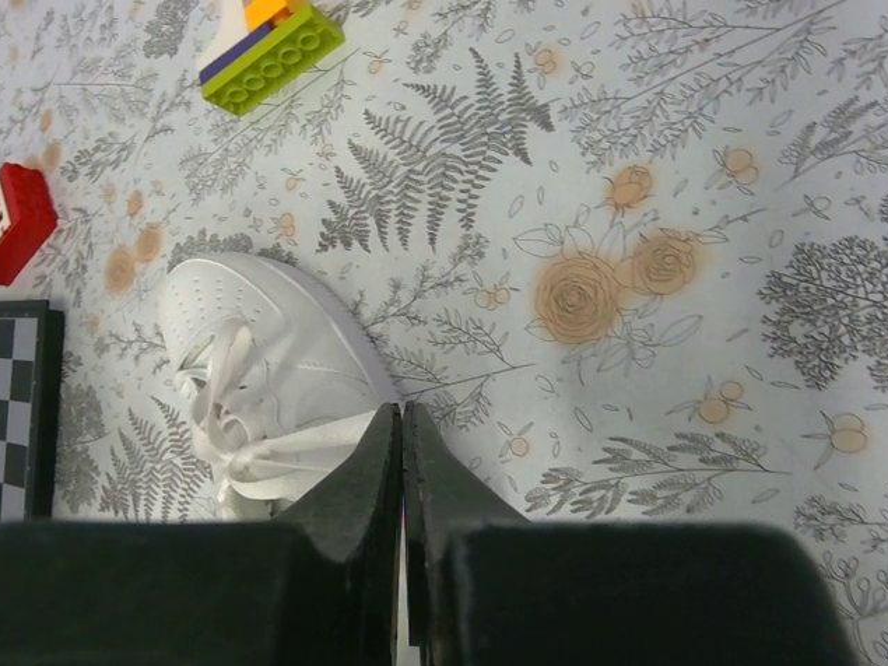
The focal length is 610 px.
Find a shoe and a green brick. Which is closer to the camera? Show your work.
Shoe: at (284, 381), depth ≈ 29.2 cm
Green brick: at (308, 35), depth ≈ 36.5 cm
Compare the depths: 29.2 < 36.5
Closer to the camera: shoe
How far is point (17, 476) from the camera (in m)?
0.51
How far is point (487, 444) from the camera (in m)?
0.31
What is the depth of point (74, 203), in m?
0.52
